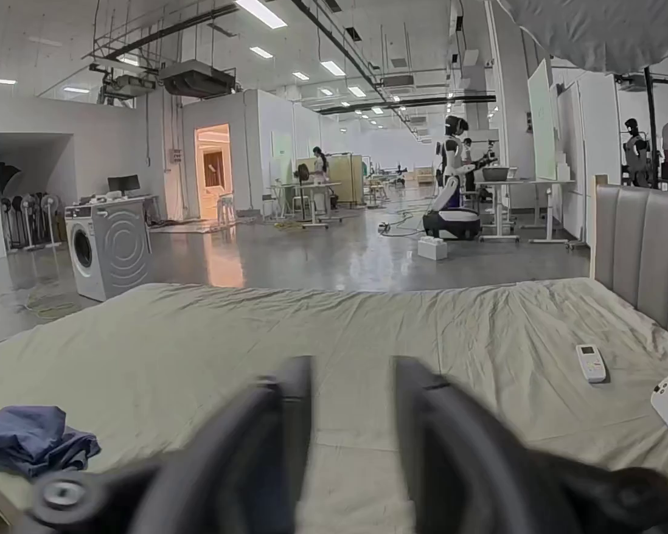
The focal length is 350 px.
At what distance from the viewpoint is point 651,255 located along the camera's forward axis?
25.71 inches

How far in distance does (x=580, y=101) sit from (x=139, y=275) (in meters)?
4.588

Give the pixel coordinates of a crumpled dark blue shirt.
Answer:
(36,439)

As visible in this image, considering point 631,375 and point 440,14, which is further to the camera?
point 440,14

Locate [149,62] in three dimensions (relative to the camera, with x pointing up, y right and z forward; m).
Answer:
(4.483, -4.353, 6.237)

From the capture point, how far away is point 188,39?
630.6 centimetres

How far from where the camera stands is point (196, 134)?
7.390m

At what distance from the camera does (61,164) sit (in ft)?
18.886

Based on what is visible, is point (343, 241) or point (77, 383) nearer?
point (77, 383)

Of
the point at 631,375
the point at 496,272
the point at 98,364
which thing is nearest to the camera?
the point at 631,375

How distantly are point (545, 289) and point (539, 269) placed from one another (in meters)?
1.939

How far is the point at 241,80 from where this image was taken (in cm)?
737.7

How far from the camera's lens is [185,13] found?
18.724ft

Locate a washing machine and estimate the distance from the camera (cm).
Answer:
(109, 251), 251.7 cm

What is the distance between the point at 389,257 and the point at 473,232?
1.181 m

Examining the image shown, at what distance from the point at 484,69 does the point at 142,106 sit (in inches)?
317.46

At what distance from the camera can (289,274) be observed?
337.2 centimetres

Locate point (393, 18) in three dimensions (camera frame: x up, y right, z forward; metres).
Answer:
(5.941, 1.386, 6.757)

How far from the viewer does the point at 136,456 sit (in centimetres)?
48.5
